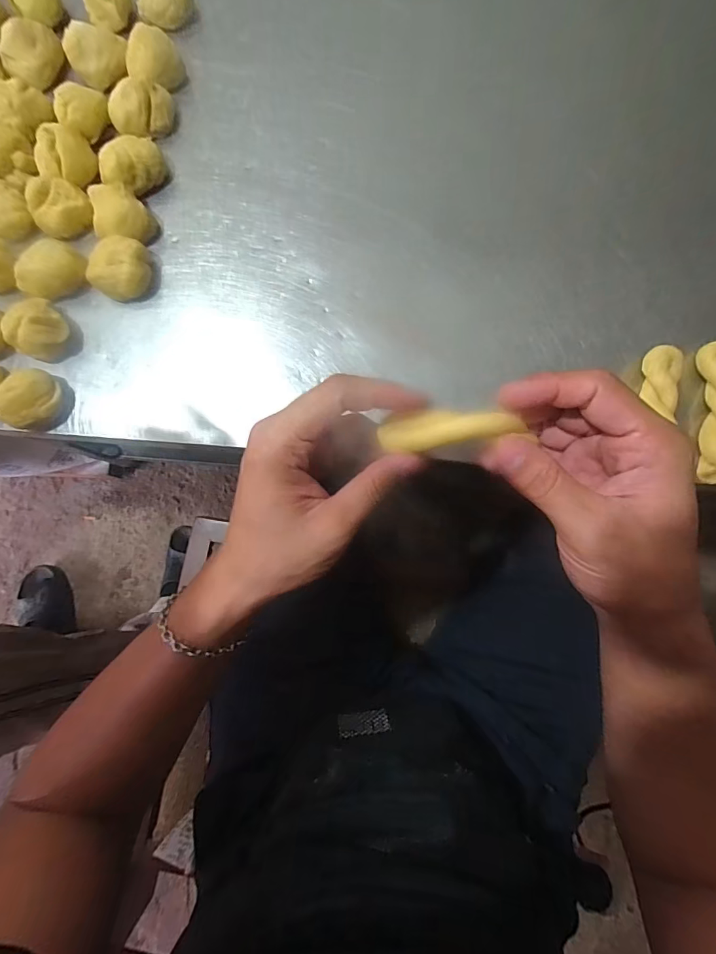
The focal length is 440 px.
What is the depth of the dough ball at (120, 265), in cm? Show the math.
Endpoints: (85, 272), (155, 272)
Actual size ~ 5.4 cm
Apparent size = 155 - 85 = 70 px
Distance from the camera = focal length * actual size / apparent size = 440 * 5.4 / 70 = 33.9 cm
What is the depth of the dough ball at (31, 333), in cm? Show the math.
Endpoints: (0, 330), (71, 330)
Actual size ~ 5.4 cm
Apparent size = 71 - 0 = 71 px
Distance from the camera = focal length * actual size / apparent size = 440 * 5.4 / 71 = 33.5 cm
